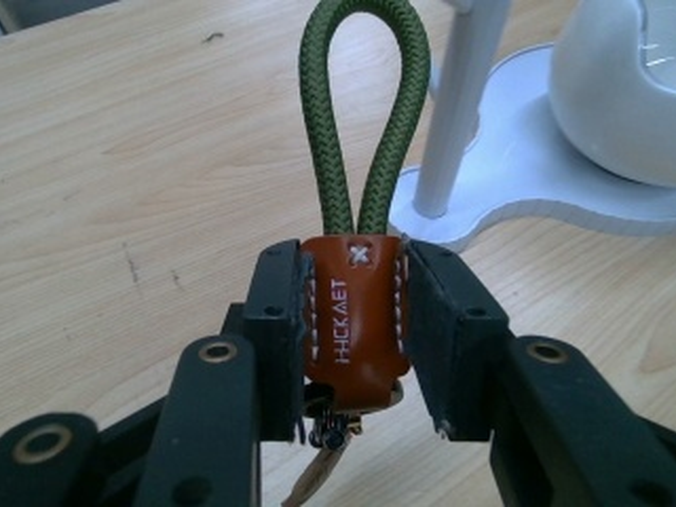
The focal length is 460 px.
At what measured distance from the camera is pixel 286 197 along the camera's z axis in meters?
0.29

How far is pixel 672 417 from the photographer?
22.7 cm

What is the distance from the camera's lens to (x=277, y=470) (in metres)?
0.20

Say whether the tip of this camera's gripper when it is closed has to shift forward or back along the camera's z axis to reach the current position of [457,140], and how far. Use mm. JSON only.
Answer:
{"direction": "forward", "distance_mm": 108}

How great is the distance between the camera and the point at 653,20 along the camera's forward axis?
0.914 ft

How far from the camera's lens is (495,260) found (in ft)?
0.88

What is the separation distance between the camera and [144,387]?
222mm

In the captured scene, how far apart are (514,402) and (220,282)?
20.8cm

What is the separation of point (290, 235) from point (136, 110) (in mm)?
163

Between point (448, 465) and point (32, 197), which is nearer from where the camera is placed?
point (448, 465)

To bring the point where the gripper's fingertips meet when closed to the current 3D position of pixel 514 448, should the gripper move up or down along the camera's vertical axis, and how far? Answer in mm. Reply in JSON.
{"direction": "down", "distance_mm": 23}

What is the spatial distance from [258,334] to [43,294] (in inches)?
9.11

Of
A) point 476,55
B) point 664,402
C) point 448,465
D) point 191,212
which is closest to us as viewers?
point 476,55

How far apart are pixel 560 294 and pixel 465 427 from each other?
0.669 feet

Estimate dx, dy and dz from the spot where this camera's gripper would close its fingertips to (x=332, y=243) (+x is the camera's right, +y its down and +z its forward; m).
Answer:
(-0.003, -0.010, -0.017)

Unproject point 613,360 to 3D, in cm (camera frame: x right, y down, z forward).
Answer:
(14.0, 5.4, 24.1)

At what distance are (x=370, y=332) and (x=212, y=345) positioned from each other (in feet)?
0.11

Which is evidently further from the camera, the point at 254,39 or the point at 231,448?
the point at 254,39

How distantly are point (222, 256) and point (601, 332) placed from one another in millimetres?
210

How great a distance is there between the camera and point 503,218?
0.928 feet

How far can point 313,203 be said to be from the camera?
0.942ft

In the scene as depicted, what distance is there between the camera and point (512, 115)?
0.31 meters

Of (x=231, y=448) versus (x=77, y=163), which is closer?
(x=231, y=448)

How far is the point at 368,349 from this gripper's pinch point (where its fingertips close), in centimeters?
2.4

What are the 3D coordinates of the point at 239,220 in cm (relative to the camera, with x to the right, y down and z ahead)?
(-6.0, -2.0, 27.8)

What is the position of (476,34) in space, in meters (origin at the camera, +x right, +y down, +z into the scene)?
(0.052, -0.083, 0.177)

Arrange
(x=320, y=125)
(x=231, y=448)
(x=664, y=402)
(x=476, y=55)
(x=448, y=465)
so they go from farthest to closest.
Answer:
(x=664, y=402)
(x=448, y=465)
(x=476, y=55)
(x=320, y=125)
(x=231, y=448)
